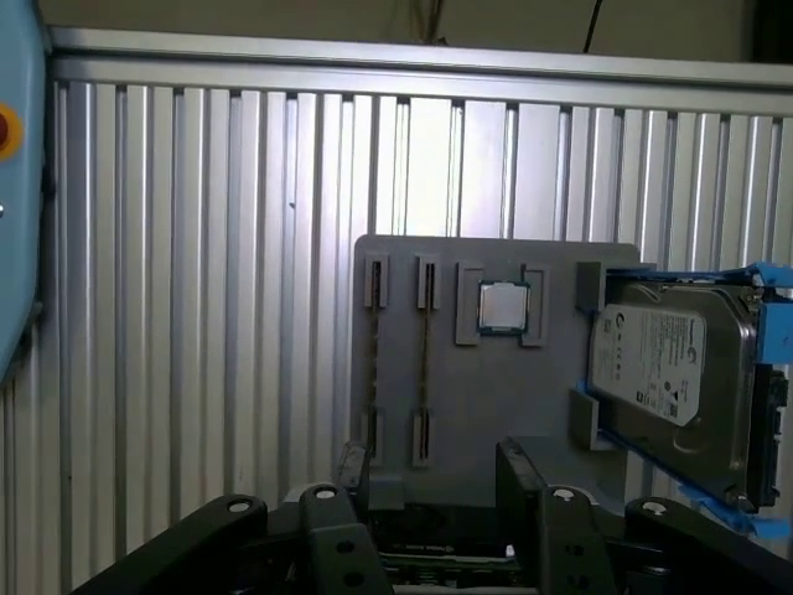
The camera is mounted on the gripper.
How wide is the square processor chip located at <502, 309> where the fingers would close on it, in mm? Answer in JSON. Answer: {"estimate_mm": 32}
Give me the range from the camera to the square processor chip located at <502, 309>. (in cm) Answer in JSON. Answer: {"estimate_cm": 34.0}
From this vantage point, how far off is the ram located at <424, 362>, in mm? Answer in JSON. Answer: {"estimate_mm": 350}
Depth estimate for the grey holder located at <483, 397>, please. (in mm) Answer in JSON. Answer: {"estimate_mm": 356}
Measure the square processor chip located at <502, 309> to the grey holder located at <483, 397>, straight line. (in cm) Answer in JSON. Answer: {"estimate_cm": 6.7}
